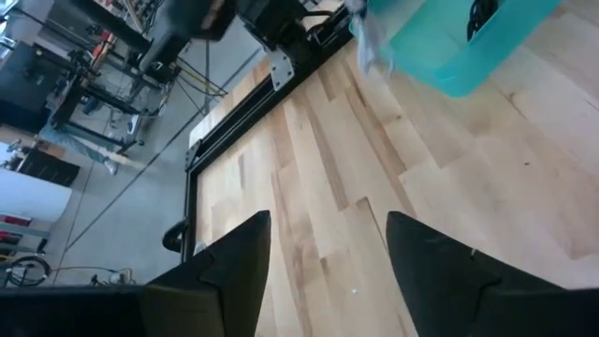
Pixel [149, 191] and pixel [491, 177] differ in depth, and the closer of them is pixel [491, 177].
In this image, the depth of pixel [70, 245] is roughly 415 cm.
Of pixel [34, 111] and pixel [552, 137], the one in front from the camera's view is pixel [552, 137].
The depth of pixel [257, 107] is 61 cm.
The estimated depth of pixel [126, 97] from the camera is 430 cm.
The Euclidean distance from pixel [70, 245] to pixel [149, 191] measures 205 cm.
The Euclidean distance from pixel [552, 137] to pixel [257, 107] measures 47 cm.
